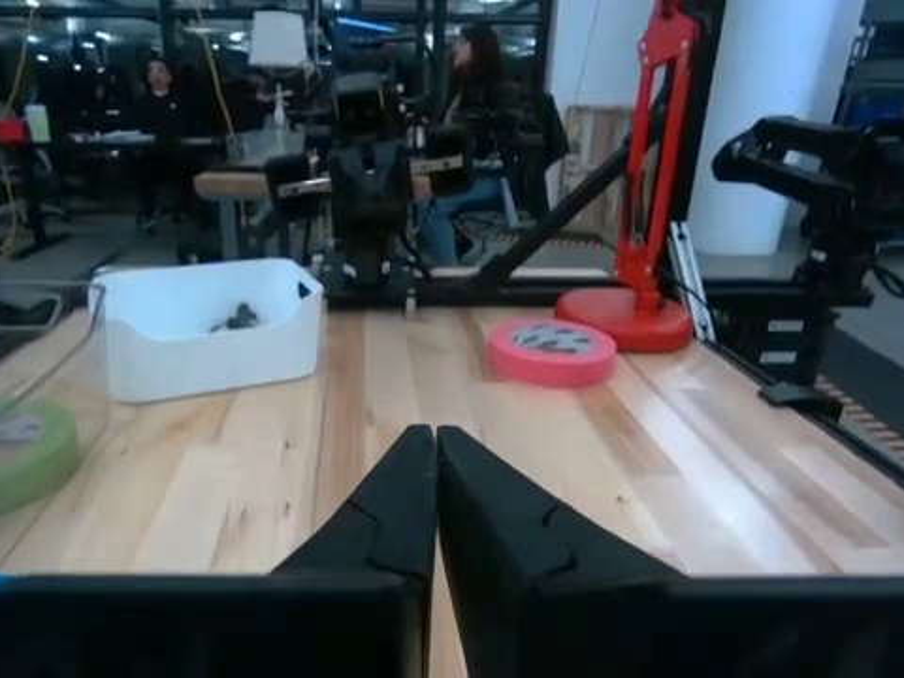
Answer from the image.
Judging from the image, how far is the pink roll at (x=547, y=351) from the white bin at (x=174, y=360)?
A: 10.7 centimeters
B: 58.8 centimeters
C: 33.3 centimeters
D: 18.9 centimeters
C
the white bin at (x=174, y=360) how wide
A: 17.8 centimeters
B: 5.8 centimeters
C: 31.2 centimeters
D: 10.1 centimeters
A
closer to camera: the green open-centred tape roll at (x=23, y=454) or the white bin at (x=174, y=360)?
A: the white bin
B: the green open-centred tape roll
B
